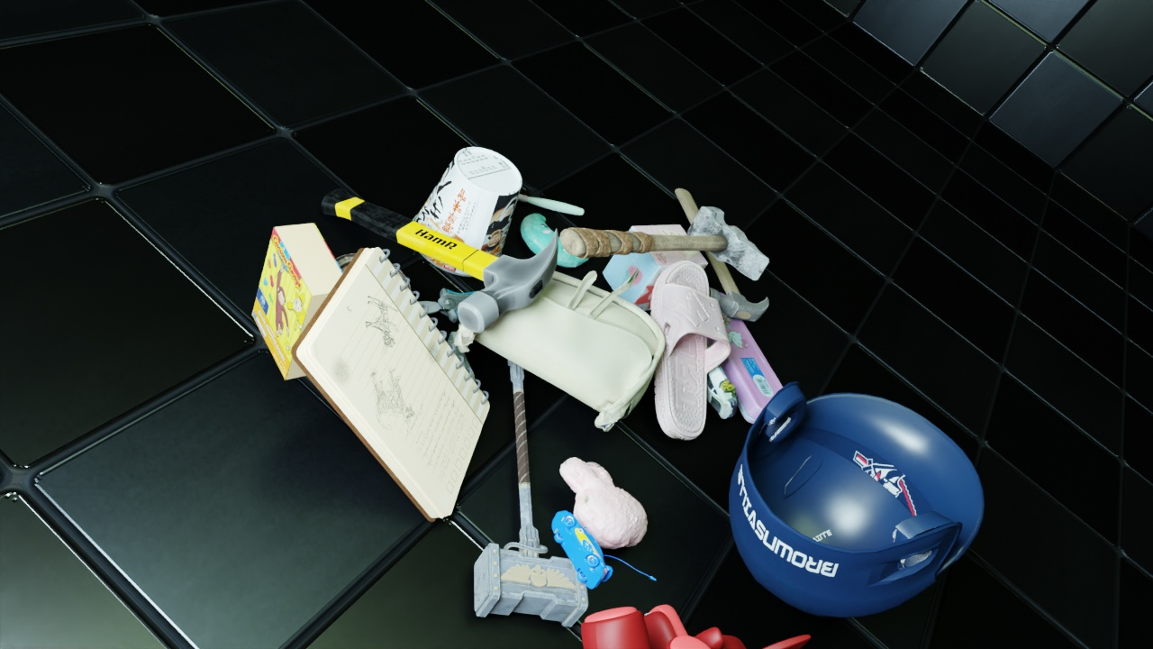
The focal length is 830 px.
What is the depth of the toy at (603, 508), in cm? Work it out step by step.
Edges: (563, 461), (637, 544)
Physical span across the view ≈ 11.3 cm
Span in the image = √((637 - 563)² + (544 - 461)²) = 111 px
Depth = focal length · physical span / span in the image = 830 · 11.3 / 111 = 84.5 cm
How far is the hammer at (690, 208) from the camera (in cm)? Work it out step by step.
Edges: (674, 191), (763, 313)
Physical span across the view ≈ 23.0 cm
Span in the image = √((763 - 674)² + (313 - 191)²) = 151 px
Depth = focal length · physical span / span in the image = 830 · 23.0 / 151 = 126.4 cm
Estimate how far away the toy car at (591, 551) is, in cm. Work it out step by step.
Edges: (564, 510), (655, 581)
Physical span across the view ≈ 10.7 cm
Span in the image = √((655 - 564)² + (581 - 510)²) = 115 px
Depth = focal length · physical span / span in the image = 830 · 10.7 / 115 = 77.2 cm
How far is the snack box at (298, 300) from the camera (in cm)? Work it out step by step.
Edges: (314, 224), (278, 369)
Physical span across the view ≈ 14.6 cm
Span in the image = √((314 - 278)² + (369 - 224)²) = 149 px
Depth = focal length · physical span / span in the image = 830 · 14.6 / 149 = 81.3 cm
